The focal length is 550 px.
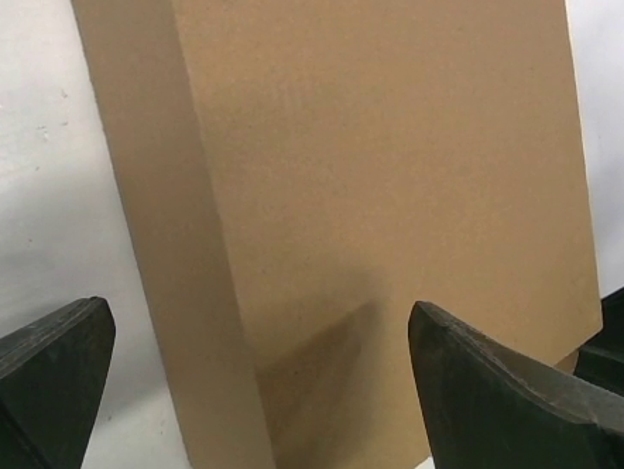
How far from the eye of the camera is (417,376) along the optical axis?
0.14m

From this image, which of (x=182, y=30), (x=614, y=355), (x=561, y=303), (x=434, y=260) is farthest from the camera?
(x=614, y=355)

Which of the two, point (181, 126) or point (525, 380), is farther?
point (181, 126)

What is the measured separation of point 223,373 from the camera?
0.15 meters

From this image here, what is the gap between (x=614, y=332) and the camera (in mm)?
275

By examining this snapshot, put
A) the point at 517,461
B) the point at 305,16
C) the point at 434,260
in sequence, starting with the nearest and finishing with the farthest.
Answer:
1. the point at 517,461
2. the point at 305,16
3. the point at 434,260

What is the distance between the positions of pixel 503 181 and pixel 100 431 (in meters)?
0.16

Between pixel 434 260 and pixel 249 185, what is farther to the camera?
pixel 434 260

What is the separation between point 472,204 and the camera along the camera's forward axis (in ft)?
0.63

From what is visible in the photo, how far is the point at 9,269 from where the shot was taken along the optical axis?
0.15m

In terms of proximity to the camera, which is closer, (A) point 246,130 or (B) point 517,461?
(B) point 517,461

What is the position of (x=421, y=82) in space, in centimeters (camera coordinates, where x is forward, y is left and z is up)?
(17.7, -3.4, 4.8)

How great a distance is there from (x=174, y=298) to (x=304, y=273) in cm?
4.3

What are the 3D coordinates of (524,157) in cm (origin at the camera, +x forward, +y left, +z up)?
(21.4, -8.0, 2.9)

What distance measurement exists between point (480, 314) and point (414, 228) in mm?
45

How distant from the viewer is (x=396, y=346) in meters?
0.17

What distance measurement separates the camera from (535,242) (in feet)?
0.72

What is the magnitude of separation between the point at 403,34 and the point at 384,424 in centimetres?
11.9

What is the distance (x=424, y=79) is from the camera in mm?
178

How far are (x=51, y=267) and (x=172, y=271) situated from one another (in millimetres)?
39

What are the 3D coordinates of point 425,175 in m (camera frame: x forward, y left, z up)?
(0.178, -0.036, 0.018)

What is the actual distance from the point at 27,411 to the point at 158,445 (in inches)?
3.80

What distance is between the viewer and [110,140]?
170mm
